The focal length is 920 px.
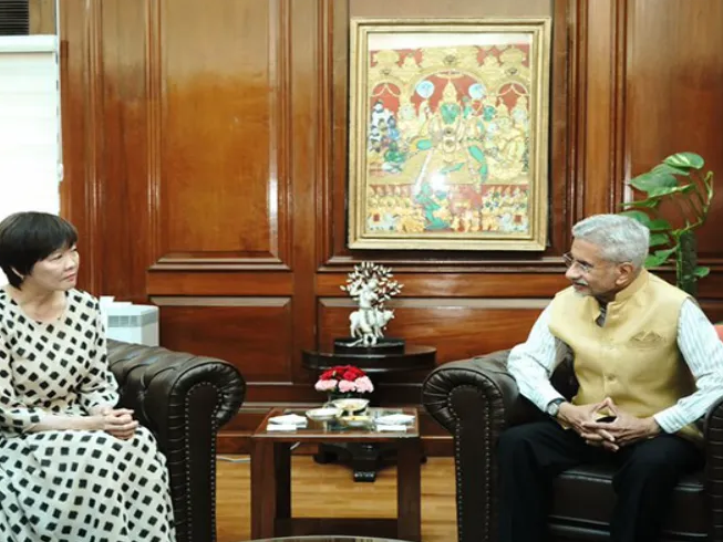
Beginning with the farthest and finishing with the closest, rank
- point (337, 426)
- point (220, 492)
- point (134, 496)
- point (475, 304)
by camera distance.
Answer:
point (475, 304) → point (220, 492) → point (337, 426) → point (134, 496)

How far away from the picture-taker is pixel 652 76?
4.64 metres

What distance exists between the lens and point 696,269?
14.0 feet

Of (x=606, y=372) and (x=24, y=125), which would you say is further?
(x=24, y=125)

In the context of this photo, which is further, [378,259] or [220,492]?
[378,259]

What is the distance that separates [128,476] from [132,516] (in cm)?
10

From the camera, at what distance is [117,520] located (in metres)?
2.33

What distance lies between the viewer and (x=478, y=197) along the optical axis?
15.4 feet

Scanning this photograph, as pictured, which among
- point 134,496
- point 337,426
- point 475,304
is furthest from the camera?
point 475,304

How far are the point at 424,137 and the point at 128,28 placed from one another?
1651 millimetres

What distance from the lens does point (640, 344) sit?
8.85 ft

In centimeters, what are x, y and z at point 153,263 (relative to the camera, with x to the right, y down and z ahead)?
(-110, -4, 483)

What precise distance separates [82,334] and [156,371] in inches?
10.8

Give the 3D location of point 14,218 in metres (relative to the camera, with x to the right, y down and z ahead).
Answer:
(-0.98, -0.15, 2.59)

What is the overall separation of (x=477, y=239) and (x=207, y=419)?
2.27 m

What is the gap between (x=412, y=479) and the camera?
295 cm

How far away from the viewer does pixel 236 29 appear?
476cm

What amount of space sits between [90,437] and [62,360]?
0.29 metres

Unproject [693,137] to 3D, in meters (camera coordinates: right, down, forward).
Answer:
(1.68, -0.68, 4.64)

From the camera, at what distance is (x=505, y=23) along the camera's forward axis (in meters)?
4.65

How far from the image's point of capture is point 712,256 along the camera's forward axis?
469 centimetres

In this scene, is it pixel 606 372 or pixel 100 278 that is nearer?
pixel 606 372

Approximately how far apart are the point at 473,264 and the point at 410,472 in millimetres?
1962
